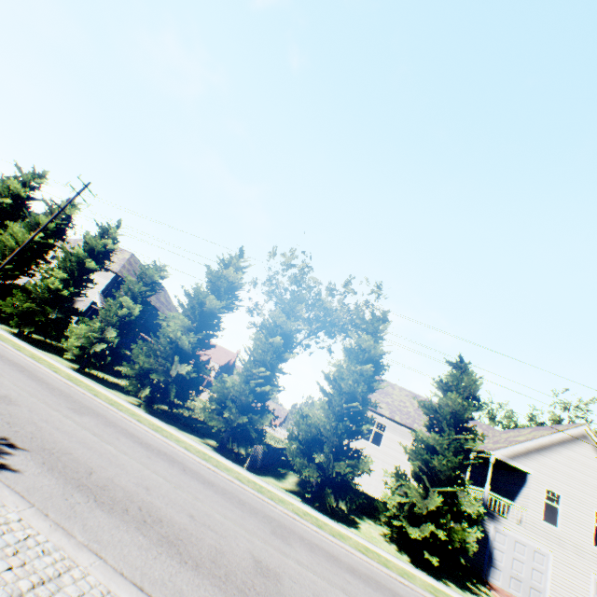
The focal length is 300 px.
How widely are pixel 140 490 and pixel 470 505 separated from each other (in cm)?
1505

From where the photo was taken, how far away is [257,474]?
16.3 meters

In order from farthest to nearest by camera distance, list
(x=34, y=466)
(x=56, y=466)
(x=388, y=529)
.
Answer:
(x=388, y=529) → (x=56, y=466) → (x=34, y=466)

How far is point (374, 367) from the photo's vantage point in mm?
18062

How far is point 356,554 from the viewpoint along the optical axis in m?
10.8

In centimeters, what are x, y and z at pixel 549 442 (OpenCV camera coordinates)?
(1713, 982, 2034)

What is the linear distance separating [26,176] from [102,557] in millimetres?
34424

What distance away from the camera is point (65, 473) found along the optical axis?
19.2ft

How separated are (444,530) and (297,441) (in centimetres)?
797

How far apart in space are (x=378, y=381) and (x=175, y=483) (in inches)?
512

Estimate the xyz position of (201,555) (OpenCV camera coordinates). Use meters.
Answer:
(-1.78, 4.70, 5.46)

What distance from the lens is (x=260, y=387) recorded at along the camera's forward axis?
57.5ft

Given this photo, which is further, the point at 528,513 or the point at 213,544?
the point at 528,513

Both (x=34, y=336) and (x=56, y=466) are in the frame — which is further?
(x=34, y=336)

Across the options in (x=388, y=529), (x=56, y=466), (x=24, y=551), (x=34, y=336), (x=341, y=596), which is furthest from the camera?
(x=34, y=336)

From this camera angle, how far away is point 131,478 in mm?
7227

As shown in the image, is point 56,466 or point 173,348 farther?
point 173,348

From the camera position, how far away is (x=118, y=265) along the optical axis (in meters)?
32.3

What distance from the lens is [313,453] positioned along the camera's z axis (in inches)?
665

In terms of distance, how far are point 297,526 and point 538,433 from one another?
67.4ft

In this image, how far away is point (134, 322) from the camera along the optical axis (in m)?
21.0

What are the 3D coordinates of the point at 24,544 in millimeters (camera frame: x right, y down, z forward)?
(-3346, 3004, 3648)

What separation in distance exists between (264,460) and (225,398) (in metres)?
4.32
